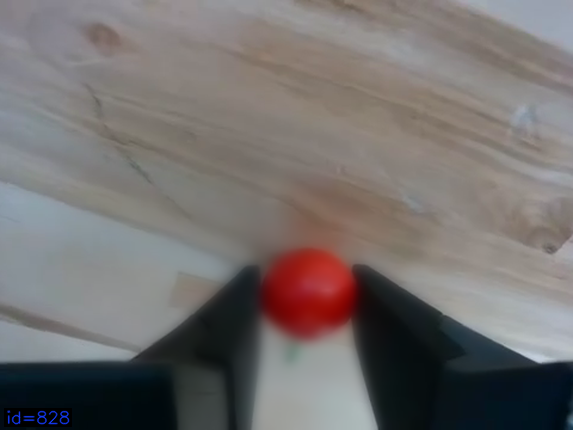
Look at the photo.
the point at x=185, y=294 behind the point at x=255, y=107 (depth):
3.4 cm
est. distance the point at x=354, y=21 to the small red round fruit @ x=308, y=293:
5.9 cm
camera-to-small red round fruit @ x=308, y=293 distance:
9.1 cm
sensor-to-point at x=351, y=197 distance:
9.9 cm
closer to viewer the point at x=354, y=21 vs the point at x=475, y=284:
The point at x=354, y=21
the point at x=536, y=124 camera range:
8.8 cm
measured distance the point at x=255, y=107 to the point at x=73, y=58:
4.0 cm
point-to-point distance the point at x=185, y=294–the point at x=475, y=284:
8.9 cm
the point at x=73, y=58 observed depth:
8.0 cm
